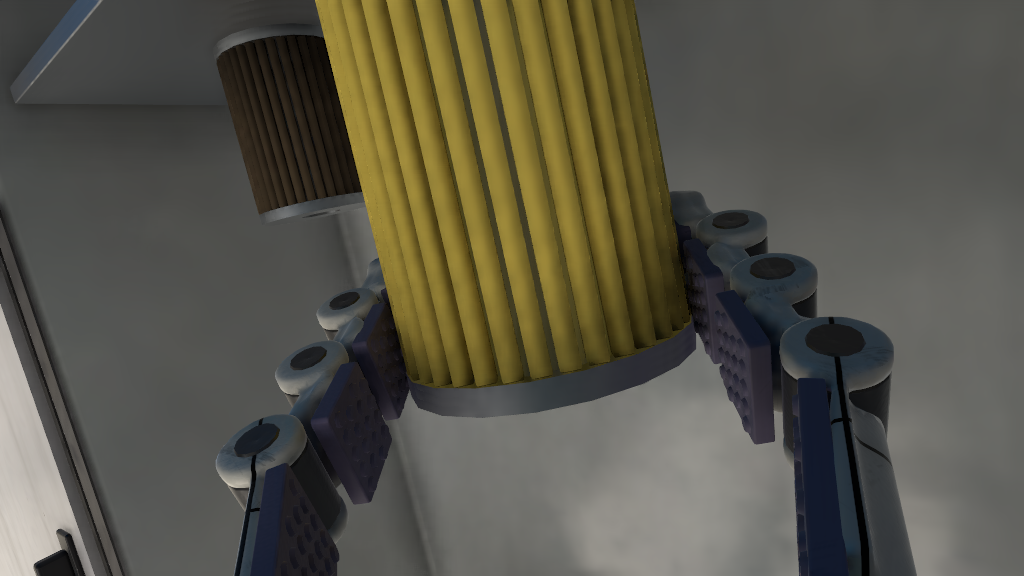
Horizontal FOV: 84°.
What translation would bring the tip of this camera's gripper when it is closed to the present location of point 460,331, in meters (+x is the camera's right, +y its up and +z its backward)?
(-0.017, -0.009, 0.037)

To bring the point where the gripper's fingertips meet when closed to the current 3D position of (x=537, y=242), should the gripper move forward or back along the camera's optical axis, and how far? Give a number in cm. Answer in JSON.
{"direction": "back", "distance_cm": 4.5}

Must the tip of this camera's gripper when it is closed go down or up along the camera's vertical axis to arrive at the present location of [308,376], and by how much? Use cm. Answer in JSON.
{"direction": "down", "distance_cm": 1.8}

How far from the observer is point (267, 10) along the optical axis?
287 millimetres

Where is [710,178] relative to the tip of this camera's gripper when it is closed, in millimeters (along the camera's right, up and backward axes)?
(103, 60, -168)

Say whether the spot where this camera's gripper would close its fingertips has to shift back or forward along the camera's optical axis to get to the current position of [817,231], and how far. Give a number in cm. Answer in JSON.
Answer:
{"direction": "forward", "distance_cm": 14.3}

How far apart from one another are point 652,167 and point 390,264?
0.058 meters

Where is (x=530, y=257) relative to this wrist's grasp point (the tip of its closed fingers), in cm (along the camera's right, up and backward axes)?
(-0.3, 0.5, 4.1)

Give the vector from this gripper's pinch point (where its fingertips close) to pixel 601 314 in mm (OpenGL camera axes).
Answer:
(10, -6, 38)

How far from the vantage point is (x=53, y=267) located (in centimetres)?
35.1

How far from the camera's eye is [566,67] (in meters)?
0.104

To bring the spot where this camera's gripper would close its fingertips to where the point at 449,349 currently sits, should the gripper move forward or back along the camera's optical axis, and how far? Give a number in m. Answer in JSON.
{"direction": "back", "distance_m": 0.037}

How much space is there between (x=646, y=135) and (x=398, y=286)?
59 mm

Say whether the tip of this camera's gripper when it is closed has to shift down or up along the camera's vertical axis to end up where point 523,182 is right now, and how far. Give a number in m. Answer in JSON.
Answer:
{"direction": "up", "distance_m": 0.018}

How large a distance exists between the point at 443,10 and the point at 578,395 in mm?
74

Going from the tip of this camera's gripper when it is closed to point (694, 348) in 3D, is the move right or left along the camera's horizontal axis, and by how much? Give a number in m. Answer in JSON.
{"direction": "right", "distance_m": 0.033}

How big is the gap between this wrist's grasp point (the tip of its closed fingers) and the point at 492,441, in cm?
34.5

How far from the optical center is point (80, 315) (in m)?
0.360

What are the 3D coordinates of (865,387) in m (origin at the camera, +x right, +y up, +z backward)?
(0.049, -0.014, -0.080)

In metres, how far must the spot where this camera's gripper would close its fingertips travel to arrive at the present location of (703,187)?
0.206
